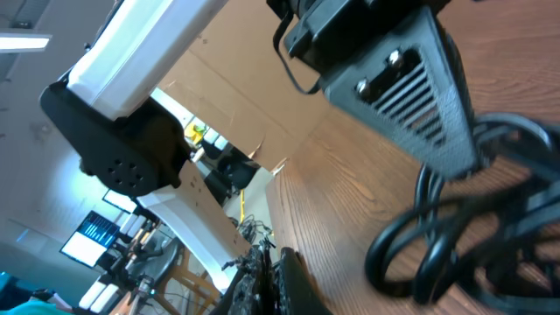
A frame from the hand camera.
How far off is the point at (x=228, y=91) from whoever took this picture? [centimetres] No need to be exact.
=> That's 89 cm.
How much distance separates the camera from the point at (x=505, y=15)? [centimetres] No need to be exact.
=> It's about 55 cm away.
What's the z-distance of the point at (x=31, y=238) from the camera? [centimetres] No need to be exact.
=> I'd estimate 383 cm.
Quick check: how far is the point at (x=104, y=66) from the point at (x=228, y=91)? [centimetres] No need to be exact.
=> About 66 cm, straight-line.
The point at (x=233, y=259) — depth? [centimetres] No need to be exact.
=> Approximately 37 cm.
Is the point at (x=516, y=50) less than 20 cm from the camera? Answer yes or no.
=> No
